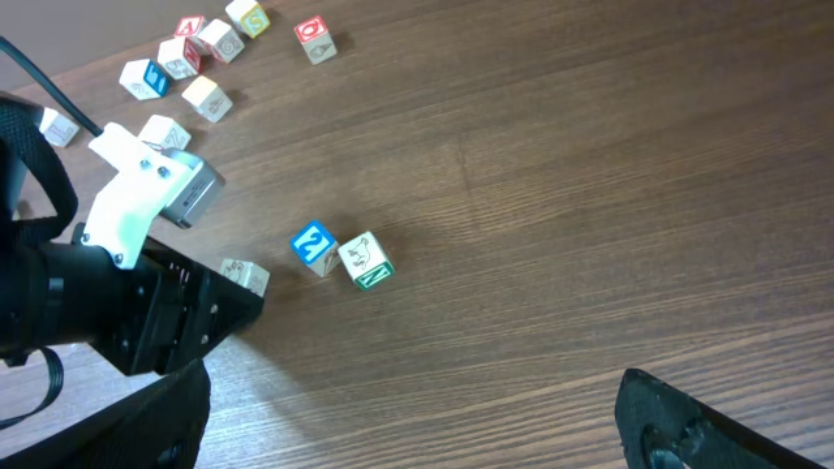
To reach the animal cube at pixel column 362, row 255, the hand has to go left.
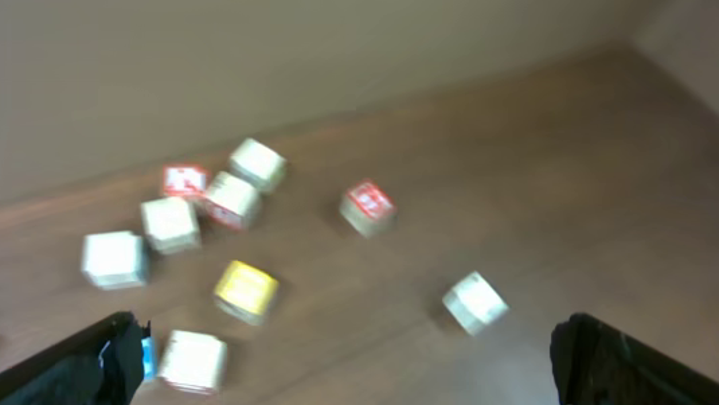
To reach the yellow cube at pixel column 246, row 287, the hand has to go left.
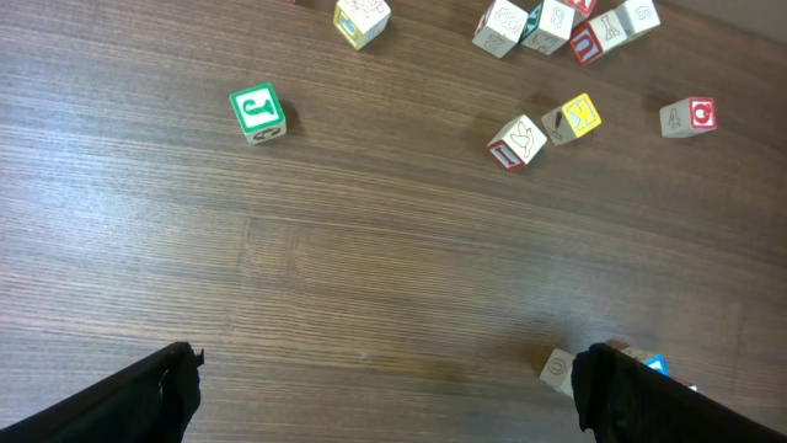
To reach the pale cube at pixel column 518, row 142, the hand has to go right.
